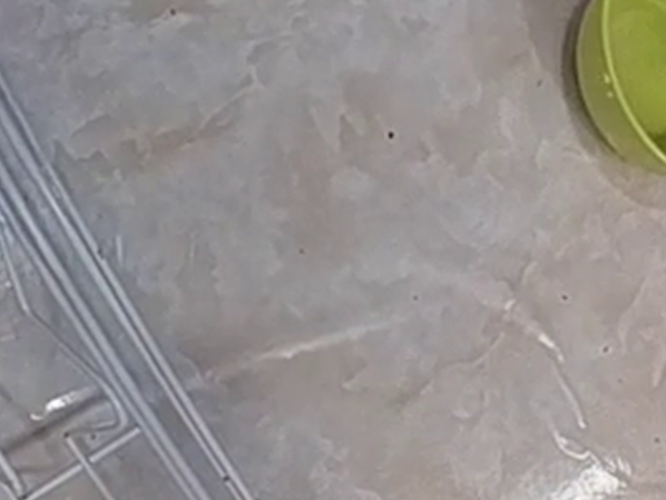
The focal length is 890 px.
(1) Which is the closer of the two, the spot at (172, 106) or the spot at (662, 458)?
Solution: the spot at (172, 106)
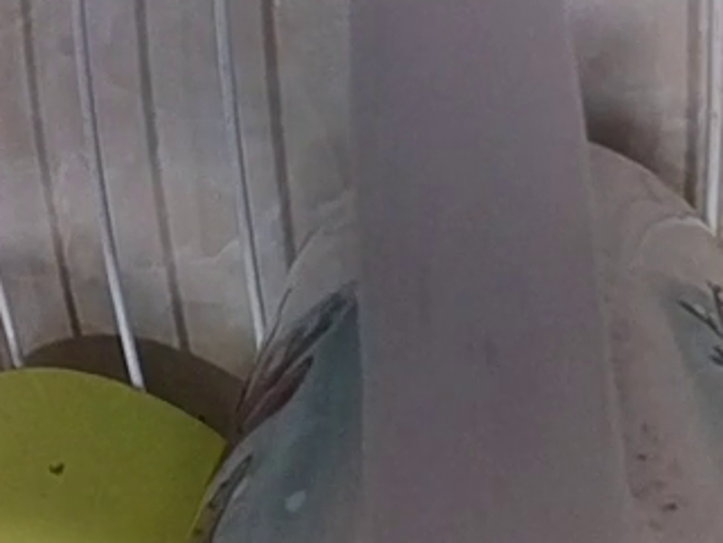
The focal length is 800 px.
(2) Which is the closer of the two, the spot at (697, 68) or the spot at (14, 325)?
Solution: the spot at (697, 68)
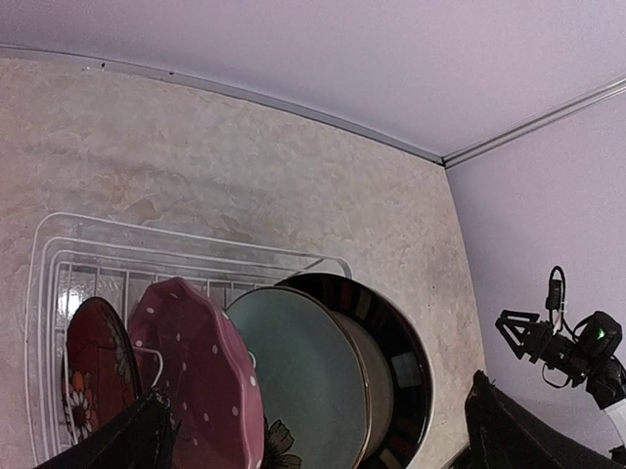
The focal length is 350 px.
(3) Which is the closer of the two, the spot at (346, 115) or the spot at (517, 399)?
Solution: the spot at (346, 115)
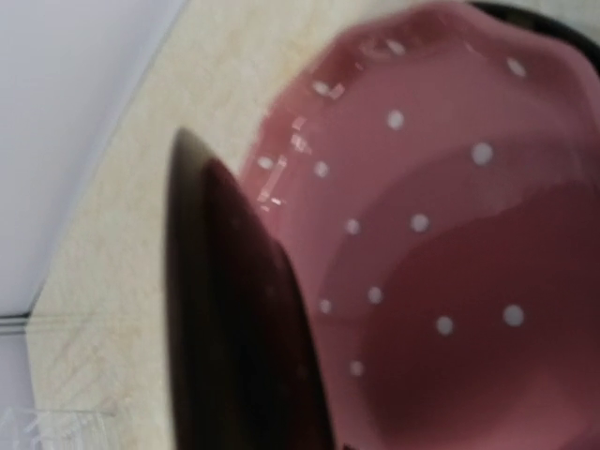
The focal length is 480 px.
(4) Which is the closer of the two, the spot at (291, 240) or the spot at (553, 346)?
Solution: the spot at (553, 346)
